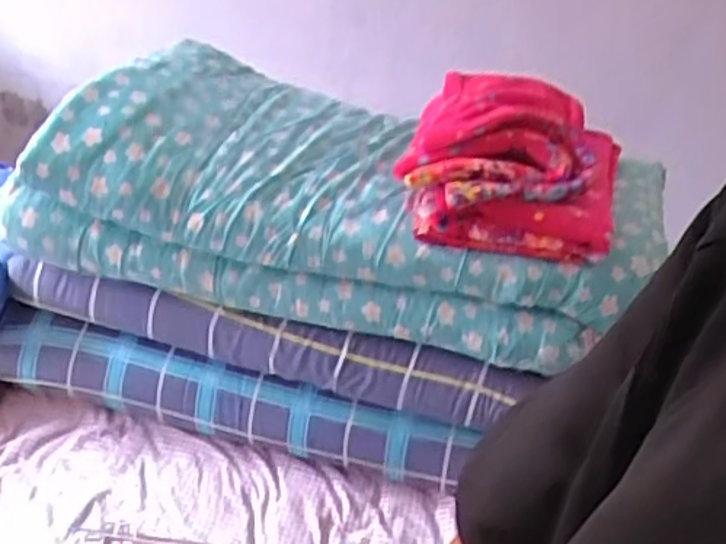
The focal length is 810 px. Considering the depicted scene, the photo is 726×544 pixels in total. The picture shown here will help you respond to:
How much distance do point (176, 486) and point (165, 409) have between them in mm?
123

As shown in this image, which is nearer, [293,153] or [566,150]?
[566,150]

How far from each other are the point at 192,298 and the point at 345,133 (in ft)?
1.161

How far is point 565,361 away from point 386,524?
0.401m

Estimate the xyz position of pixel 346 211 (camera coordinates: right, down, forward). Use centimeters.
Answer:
(-2.2, -8.5, 115.0)

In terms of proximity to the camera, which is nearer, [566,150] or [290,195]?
[566,150]

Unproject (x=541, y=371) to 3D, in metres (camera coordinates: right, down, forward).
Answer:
(0.248, 0.138, 1.120)

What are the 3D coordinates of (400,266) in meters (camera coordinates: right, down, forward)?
(0.052, -0.007, 1.113)

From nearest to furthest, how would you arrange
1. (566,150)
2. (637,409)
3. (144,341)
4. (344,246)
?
(637,409)
(566,150)
(344,246)
(144,341)

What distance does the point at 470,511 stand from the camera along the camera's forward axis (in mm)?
371

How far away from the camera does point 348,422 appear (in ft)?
4.113

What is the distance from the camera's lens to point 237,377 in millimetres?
1311

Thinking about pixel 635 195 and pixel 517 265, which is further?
pixel 635 195

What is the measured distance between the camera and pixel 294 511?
1.269 meters

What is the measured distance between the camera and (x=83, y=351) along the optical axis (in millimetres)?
1362

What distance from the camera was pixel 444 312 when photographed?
1.127 meters

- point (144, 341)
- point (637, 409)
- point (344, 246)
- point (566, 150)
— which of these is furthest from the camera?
point (144, 341)

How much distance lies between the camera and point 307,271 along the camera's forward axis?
1.139 meters

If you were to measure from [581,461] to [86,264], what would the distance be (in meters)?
1.082

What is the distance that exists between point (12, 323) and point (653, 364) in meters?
1.269

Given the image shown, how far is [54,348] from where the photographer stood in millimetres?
1359

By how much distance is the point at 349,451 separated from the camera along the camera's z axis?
1284 millimetres

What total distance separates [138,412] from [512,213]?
739 mm
